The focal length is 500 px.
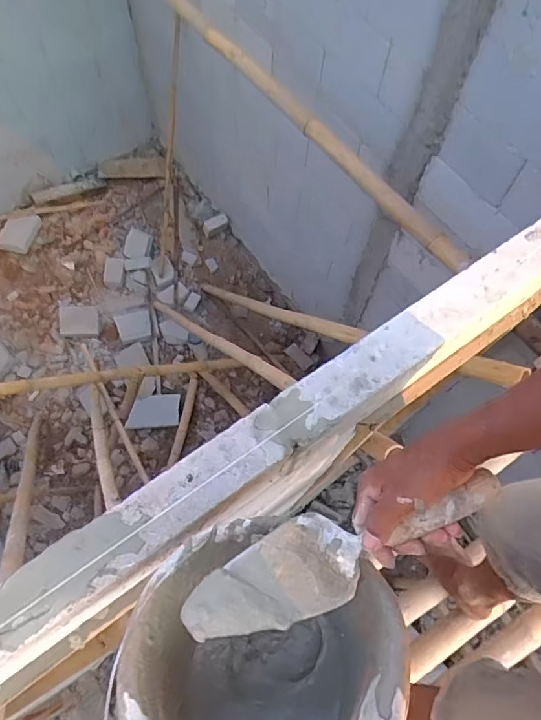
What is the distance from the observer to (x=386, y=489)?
1.449 ft

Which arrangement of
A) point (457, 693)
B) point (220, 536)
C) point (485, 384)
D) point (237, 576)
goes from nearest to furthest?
point (237, 576) → point (220, 536) → point (457, 693) → point (485, 384)

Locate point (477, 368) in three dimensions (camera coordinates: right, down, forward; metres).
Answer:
(0.511, 0.020, 1.223)

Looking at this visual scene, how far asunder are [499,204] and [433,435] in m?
1.533

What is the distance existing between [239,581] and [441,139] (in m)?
1.729

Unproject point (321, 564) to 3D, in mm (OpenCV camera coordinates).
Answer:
(49, 199, 483)

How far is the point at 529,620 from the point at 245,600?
3.071 ft

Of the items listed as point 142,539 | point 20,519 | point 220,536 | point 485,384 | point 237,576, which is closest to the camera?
point 237,576

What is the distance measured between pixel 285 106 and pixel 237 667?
1.886 meters

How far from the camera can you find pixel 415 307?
2.487 feet

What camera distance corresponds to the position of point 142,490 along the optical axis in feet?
2.094

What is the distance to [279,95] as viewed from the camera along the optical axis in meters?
1.892

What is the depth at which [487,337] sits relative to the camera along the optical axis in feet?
3.342

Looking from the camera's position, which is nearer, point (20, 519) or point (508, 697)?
point (508, 697)

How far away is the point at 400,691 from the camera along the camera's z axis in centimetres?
42.4

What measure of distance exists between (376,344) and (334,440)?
0.779 ft

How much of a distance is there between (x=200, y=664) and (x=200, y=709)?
4.1cm

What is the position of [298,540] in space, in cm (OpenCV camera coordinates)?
(2.8, 17.9, 49.1)

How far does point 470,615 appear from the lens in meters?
1.048

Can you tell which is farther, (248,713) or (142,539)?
(142,539)

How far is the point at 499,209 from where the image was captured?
170.7cm

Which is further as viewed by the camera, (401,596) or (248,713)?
(401,596)

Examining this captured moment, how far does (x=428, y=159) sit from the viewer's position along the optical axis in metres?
1.892
